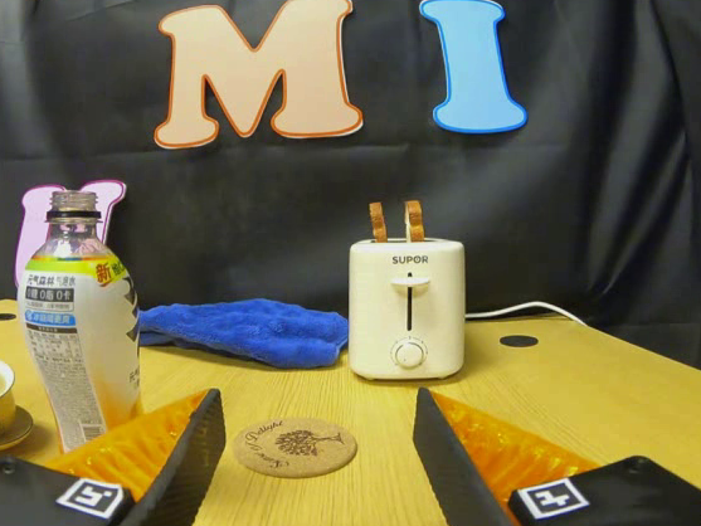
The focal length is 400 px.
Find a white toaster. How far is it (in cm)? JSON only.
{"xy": [408, 273], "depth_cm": 43.4}
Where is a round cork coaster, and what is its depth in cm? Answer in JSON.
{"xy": [291, 447], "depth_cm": 29.2}
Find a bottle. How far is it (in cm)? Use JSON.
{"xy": [78, 292], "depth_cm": 17.3}
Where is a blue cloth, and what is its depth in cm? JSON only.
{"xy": [273, 334], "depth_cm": 52.9}
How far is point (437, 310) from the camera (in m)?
0.423
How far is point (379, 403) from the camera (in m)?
0.392
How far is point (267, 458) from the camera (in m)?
0.271
